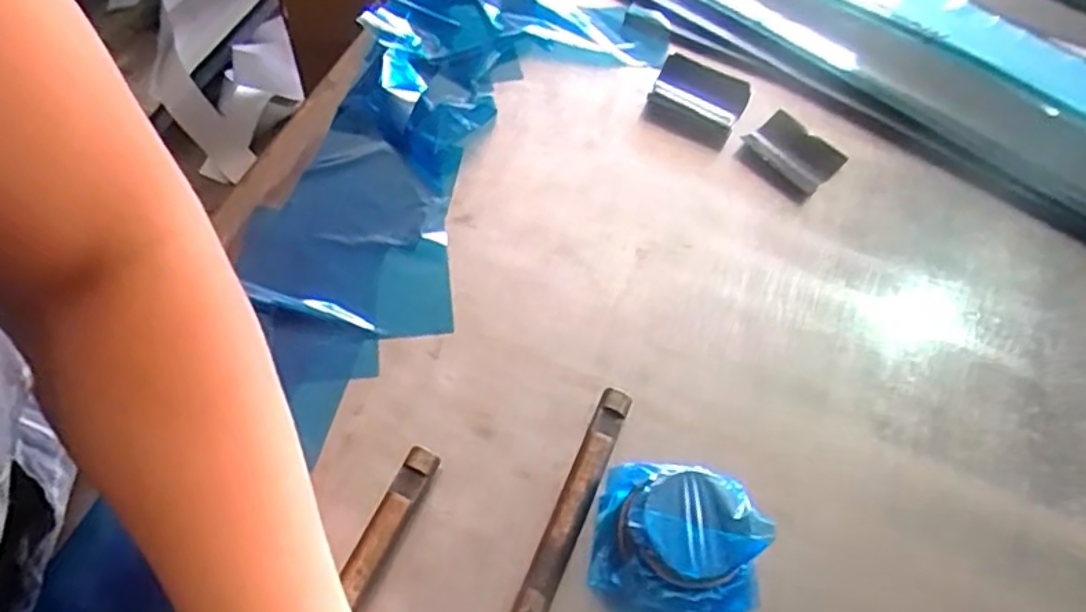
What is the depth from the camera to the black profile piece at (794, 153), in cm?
52.0
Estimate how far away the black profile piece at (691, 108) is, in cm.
54.4
